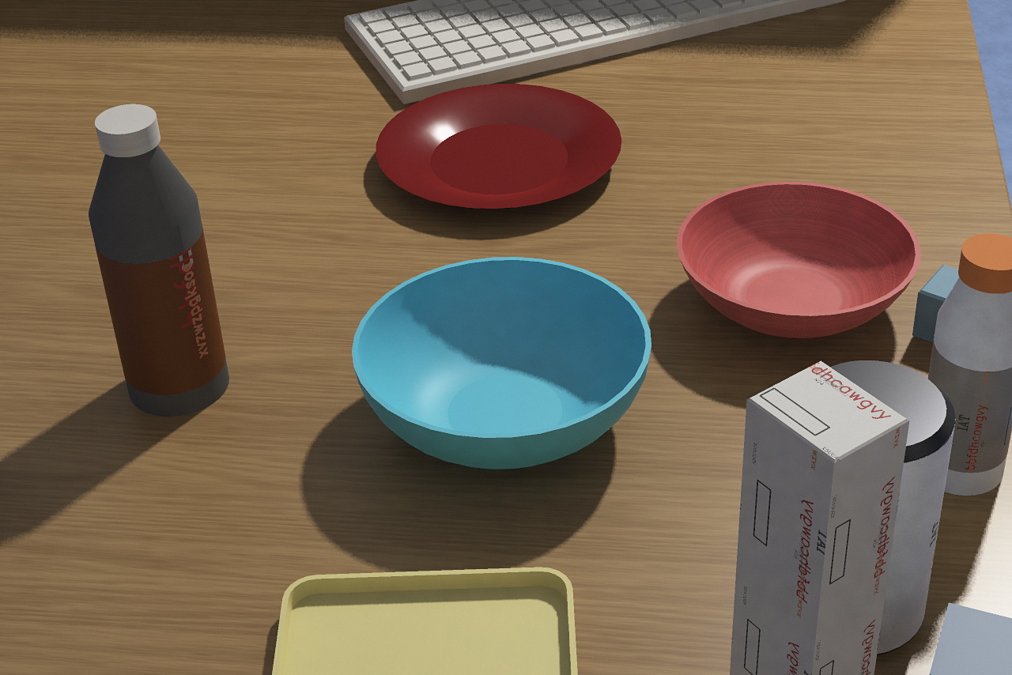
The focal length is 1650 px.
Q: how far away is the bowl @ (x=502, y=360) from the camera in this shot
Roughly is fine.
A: ~910mm.
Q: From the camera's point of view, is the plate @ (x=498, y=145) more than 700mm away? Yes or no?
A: Yes.
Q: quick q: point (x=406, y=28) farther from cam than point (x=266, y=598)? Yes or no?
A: Yes.
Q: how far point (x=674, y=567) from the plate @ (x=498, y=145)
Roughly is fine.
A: ~403mm.
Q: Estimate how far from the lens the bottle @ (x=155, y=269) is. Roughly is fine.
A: ~834mm.
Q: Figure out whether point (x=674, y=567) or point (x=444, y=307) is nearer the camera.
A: Point (x=674, y=567).
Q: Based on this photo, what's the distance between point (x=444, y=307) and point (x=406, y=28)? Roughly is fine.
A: ~372mm.
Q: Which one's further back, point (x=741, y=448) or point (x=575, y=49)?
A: Point (x=575, y=49).
